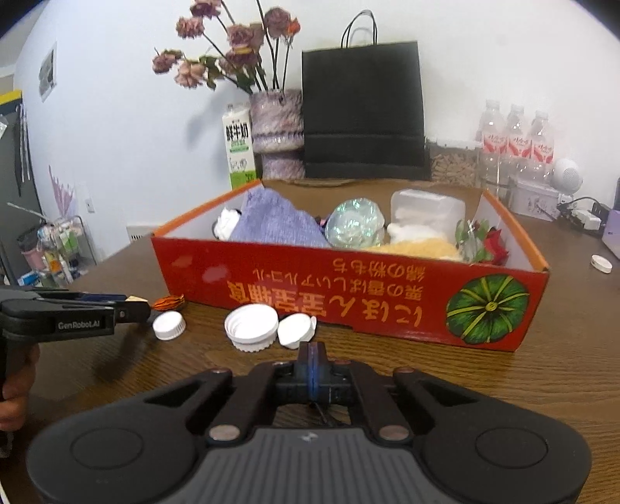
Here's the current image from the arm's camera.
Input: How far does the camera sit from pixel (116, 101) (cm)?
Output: roughly 83.2 cm
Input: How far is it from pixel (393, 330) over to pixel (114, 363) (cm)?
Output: roughly 23.4 cm
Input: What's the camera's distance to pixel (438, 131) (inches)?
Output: roughly 21.7 in
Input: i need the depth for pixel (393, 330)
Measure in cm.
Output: roughly 20.3 cm
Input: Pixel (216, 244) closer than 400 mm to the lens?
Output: yes
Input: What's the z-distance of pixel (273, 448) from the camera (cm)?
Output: roughly 5.1 cm
